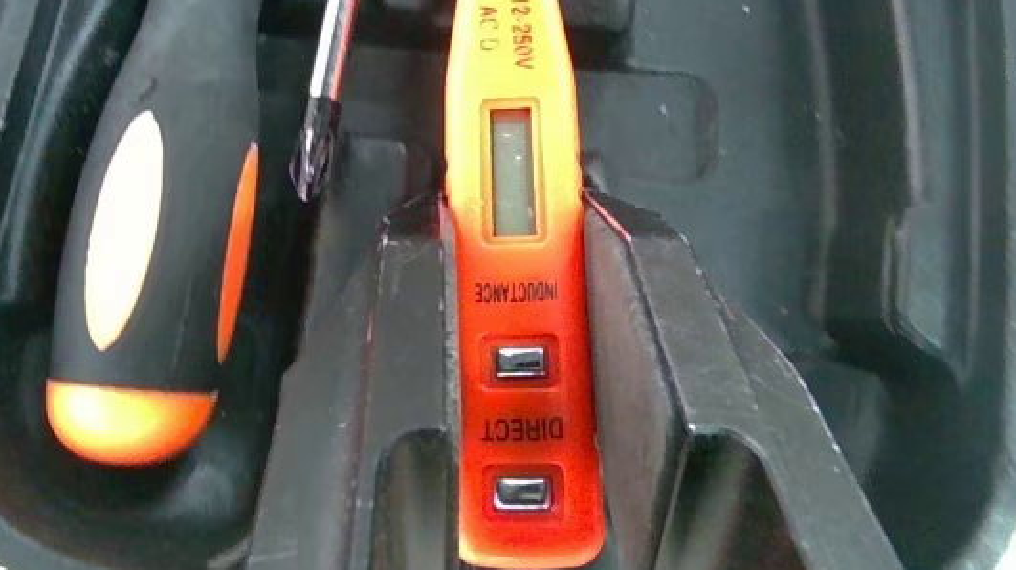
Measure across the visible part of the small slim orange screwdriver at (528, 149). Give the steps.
True size ≈ 1.6 cm
Edge pixels: (447, 153), (578, 148)
Size in pixels = √((578 − 447)² + (153 − 148)²) = 131 px
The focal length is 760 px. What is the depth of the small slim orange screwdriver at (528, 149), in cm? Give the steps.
Depth = focal length × true size / size in pixels = 760 × 1.6 / 131 = 9.3 cm
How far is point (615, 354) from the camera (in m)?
0.074
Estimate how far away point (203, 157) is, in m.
0.098
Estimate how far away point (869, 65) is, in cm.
11.5
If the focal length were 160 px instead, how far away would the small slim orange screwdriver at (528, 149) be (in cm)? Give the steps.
Depth = focal length × true size / size in pixels = 160 × 1.6 / 131 = 2.0 cm
